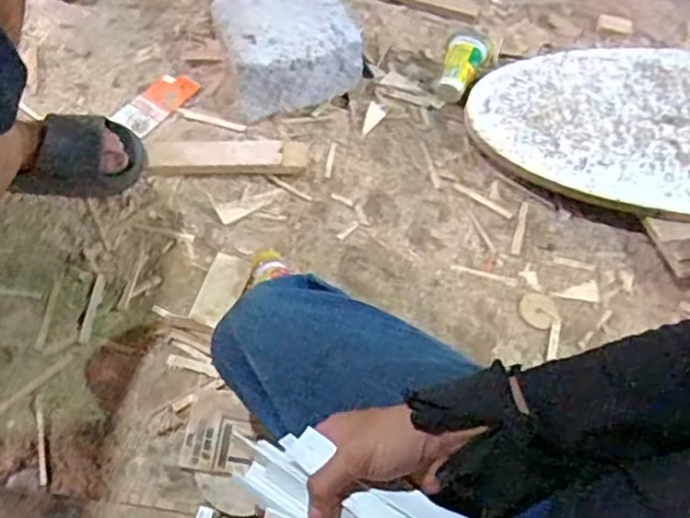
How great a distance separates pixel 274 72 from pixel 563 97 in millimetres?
429

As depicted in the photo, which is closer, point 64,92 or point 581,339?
point 581,339

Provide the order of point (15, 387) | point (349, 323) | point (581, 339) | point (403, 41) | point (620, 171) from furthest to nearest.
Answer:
point (403, 41)
point (620, 171)
point (581, 339)
point (15, 387)
point (349, 323)

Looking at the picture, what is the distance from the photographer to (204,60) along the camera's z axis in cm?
96.2

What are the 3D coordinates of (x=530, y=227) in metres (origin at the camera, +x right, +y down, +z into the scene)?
(0.245, -0.044, 0.879)

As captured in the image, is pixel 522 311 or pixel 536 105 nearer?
pixel 522 311

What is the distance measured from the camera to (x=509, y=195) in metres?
0.900

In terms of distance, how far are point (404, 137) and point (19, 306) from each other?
0.551m

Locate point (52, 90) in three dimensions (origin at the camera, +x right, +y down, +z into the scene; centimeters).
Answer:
(-42.4, -24.5, 91.3)

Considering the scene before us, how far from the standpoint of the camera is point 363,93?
0.965 meters

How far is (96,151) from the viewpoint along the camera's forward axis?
32.85 inches

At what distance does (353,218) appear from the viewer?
837 millimetres

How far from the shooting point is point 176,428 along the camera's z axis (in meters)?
0.679

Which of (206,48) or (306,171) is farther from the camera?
(206,48)

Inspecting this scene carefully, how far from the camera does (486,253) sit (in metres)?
0.847

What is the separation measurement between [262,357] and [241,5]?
57.1 cm

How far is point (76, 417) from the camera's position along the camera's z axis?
26.54 inches

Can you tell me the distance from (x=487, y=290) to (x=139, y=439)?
1.435ft

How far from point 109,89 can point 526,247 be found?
622mm

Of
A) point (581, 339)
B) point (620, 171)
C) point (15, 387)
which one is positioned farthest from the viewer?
point (620, 171)

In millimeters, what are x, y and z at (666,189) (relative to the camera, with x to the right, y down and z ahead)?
(421, -94, 873)

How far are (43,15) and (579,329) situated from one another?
916 mm

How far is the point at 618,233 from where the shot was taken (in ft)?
2.915
